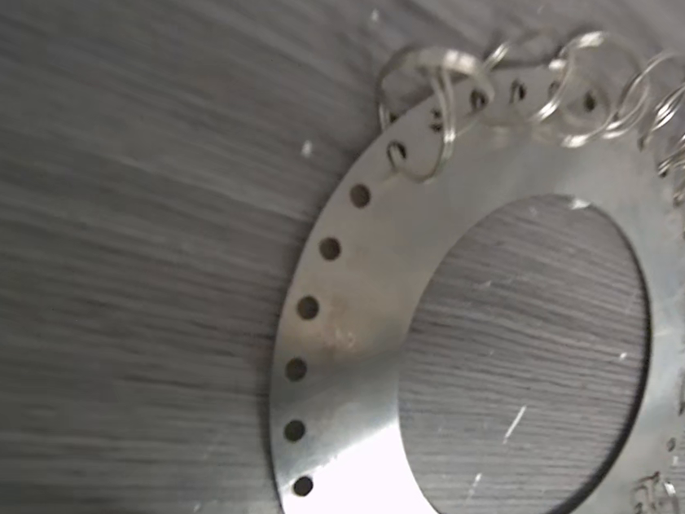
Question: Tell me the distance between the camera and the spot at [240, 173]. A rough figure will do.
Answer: 107 mm.

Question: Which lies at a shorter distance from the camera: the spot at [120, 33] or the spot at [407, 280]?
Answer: The spot at [120, 33].

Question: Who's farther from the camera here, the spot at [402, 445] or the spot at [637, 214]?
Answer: The spot at [637, 214].

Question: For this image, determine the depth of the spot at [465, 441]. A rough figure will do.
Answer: 129 mm.

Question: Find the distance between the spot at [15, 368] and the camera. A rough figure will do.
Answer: 98 mm.

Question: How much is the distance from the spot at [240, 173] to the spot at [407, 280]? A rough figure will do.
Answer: 39 mm.

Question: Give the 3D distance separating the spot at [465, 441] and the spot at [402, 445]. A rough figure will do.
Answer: 18 mm.

